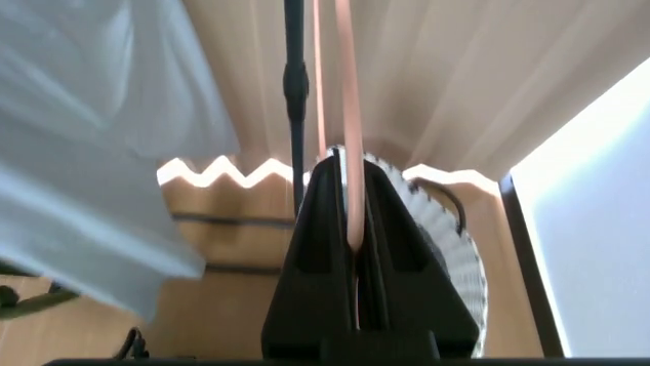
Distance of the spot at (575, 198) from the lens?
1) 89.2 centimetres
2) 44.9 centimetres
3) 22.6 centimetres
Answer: 1)
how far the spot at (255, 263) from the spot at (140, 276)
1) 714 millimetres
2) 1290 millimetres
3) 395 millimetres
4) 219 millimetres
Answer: 3)
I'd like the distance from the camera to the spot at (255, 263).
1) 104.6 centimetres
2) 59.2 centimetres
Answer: 1)
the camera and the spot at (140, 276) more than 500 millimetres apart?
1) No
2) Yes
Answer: 2)
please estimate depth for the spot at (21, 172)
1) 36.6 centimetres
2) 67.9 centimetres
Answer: 1)
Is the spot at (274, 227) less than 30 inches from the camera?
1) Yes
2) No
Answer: 2)
